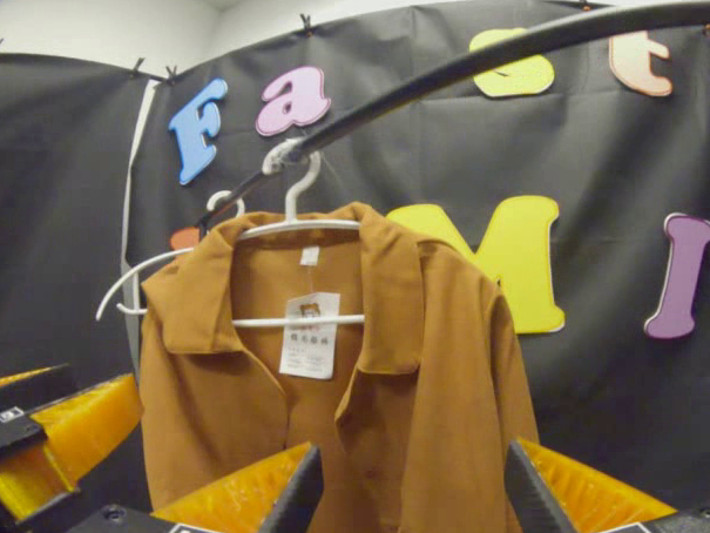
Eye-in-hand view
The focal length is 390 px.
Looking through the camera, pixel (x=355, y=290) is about 35.7 centimeters away.
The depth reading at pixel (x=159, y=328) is 36.5 centimeters.
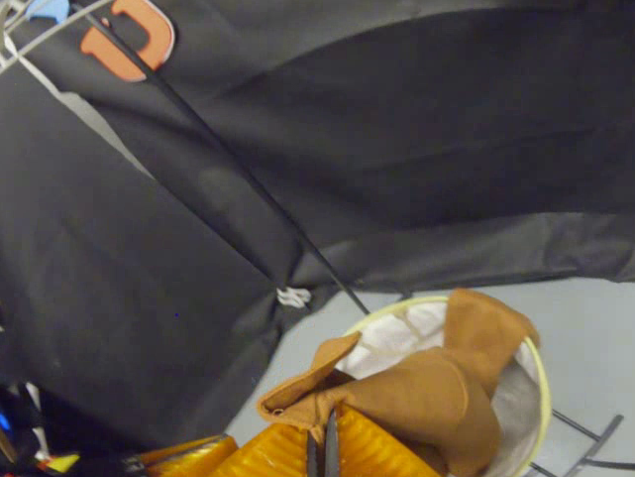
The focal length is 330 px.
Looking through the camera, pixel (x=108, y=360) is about 88.3 centimeters away.
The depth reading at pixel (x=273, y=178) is 73.4 centimeters.
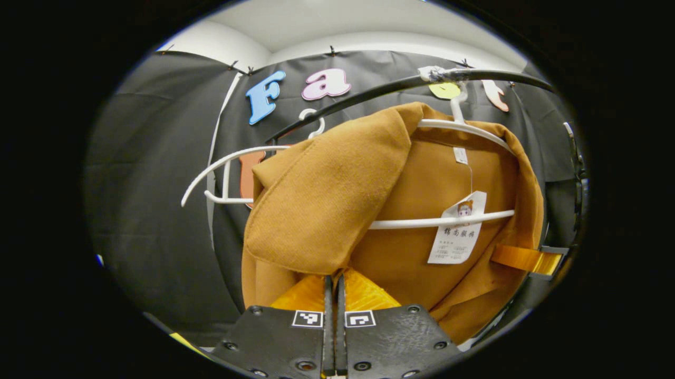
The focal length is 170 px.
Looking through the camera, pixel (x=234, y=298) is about 66.4 centimeters away.
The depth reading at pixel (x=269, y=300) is 9.7 centimeters.
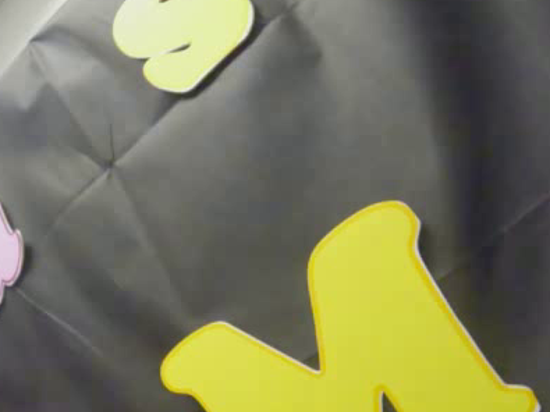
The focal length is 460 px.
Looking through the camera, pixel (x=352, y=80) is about 48.8 centimeters away.
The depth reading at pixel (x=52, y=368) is 58.9 centimeters.
